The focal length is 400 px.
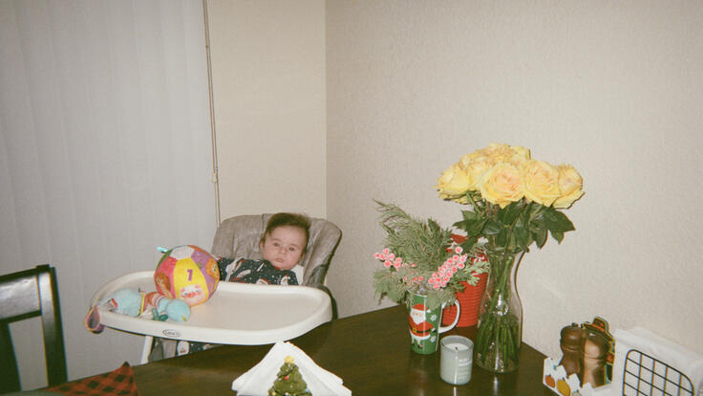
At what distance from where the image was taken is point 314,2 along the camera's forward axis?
2.45 m

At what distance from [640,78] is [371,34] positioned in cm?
130

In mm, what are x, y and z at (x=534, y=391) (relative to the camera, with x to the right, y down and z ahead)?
(435, 460, 953)

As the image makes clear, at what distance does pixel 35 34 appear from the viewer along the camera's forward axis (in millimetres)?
1888

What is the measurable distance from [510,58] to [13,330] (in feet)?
8.50

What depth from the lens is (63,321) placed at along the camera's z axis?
2137 mm

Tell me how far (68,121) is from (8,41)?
0.41 meters

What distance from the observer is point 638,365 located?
85 centimetres

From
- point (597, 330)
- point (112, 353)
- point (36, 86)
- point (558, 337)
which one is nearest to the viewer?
point (597, 330)

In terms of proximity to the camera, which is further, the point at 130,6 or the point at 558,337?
the point at 130,6

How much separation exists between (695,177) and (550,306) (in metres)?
0.49

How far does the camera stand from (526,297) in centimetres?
118

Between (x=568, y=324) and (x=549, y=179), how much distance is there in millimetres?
459

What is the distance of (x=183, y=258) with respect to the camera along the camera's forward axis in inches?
56.0

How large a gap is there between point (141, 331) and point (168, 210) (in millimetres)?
1169

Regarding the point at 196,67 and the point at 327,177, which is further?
the point at 327,177

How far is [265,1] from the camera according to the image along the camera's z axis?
2326 mm

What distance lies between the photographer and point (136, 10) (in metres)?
2.03

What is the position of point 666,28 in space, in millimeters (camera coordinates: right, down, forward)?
(634, -341, 806)

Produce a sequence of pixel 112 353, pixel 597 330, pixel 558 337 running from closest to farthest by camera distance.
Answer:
pixel 597 330 < pixel 558 337 < pixel 112 353

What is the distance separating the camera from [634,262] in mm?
900

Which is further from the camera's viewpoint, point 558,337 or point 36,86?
point 36,86

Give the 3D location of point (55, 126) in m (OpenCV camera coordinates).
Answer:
(-1.47, -0.35, 1.99)
